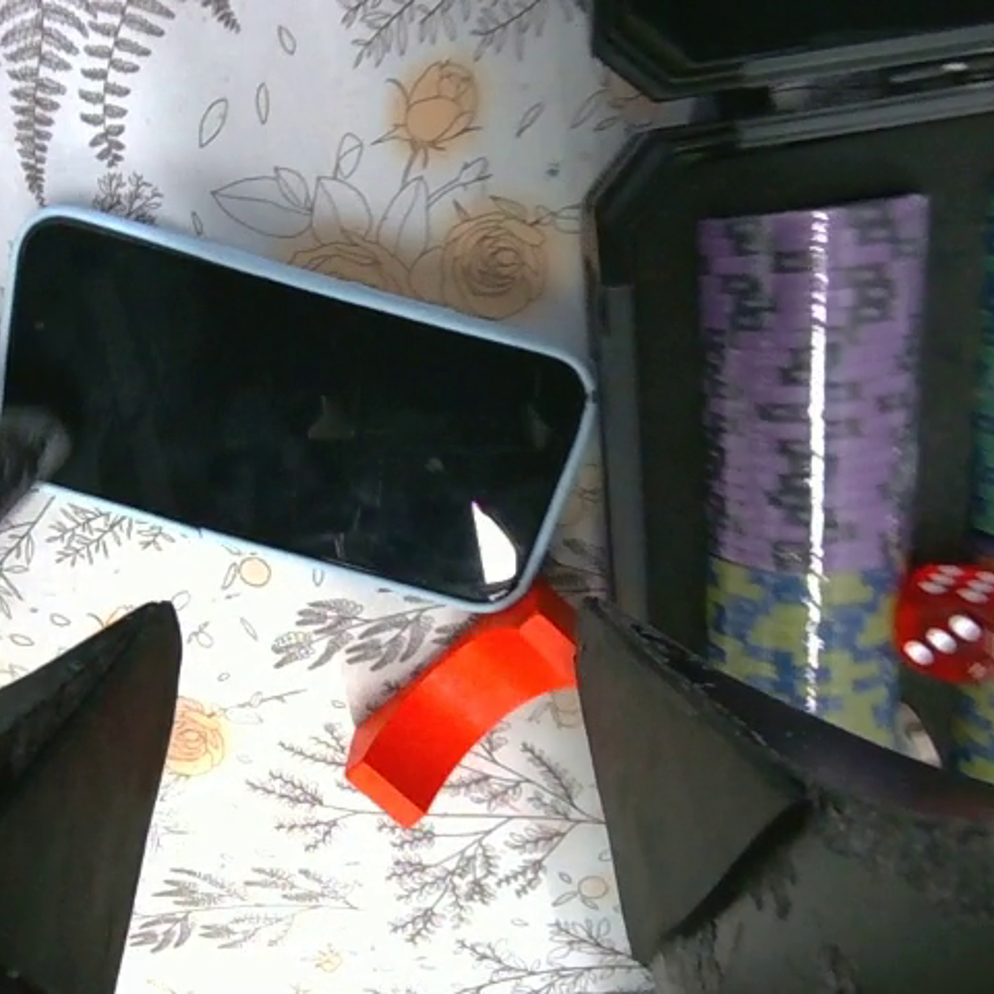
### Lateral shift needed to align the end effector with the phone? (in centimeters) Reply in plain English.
Probably 1.5 centimeters to the left.

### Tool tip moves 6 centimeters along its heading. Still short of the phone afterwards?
yes

